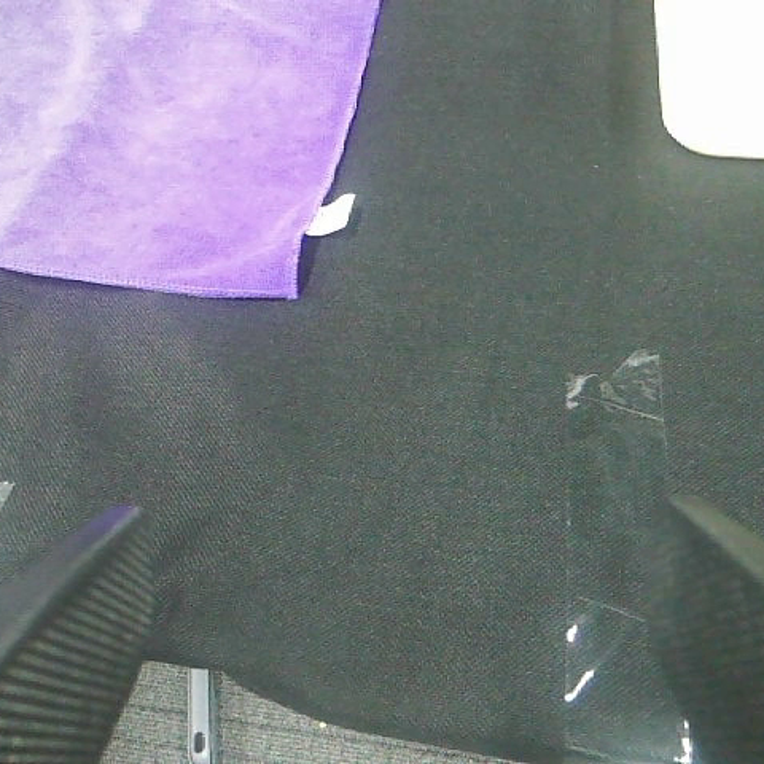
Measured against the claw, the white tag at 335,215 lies left.
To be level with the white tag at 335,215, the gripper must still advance 34.8 cm.
